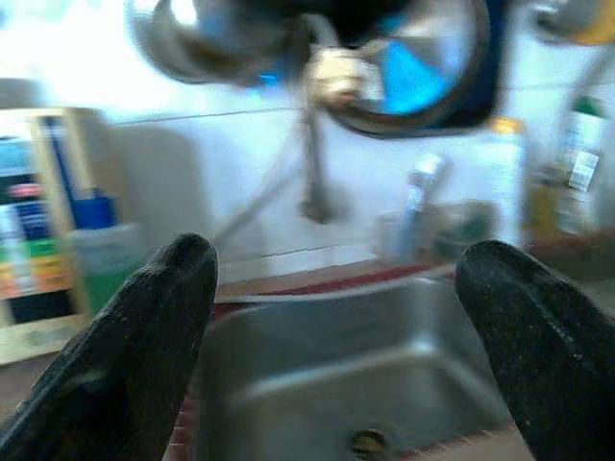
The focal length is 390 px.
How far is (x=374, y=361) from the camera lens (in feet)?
2.081

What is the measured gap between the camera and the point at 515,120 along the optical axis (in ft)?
2.076

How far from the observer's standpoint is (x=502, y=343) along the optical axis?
0.268 ft

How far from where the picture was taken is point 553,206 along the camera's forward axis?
73.3 cm

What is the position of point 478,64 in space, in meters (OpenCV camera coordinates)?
(0.259, -0.248, 0.590)

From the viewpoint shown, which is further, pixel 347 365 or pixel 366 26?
pixel 347 365

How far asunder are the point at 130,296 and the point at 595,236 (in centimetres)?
86.9

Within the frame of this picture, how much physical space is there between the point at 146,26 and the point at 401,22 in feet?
1.118

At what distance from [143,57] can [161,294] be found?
22.26 inches

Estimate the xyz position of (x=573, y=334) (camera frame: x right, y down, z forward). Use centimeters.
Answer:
(4.4, 1.8, 6.3)

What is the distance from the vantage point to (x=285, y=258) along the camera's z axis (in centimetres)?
65.9

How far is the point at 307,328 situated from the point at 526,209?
0.419 metres

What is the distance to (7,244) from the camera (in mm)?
393

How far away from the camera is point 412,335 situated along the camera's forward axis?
0.639 metres

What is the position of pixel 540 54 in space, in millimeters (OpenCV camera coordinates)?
(417, -310, 694)

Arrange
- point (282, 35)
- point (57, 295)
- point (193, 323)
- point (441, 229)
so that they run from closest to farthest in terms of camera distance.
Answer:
point (193, 323) → point (57, 295) → point (282, 35) → point (441, 229)

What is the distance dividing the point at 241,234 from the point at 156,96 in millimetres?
241

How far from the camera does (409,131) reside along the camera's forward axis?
0.616 meters

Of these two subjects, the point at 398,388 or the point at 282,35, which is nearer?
the point at 282,35

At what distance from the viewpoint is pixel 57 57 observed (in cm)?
52.1

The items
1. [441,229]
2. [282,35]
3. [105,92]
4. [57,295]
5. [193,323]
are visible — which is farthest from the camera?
[441,229]

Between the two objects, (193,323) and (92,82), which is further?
(92,82)

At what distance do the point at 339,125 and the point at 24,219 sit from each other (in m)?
0.440
